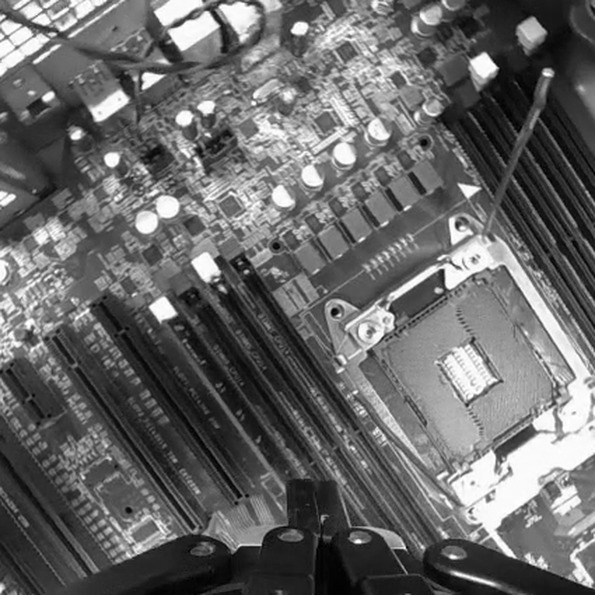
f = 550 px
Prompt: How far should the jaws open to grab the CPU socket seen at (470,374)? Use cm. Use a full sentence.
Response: To fit around the CPU socket seen at (470,374), the fingers should spread 7.8 cm.

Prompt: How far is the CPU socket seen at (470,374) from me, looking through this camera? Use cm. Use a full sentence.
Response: The distance from the camera to the CPU socket seen at (470,374) comes out to 20.7 cm.

